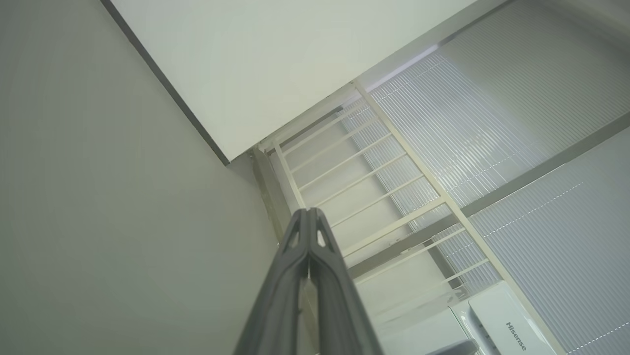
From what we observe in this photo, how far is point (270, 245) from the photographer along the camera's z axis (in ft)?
4.386

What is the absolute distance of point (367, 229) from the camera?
1.370 meters

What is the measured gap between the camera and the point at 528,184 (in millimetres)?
1240

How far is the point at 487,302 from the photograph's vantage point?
1.596 ft

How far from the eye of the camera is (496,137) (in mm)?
1334

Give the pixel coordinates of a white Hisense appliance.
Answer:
[512,330]

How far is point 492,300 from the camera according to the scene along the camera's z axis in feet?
1.595

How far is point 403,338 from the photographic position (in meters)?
0.517

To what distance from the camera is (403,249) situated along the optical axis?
4.339ft
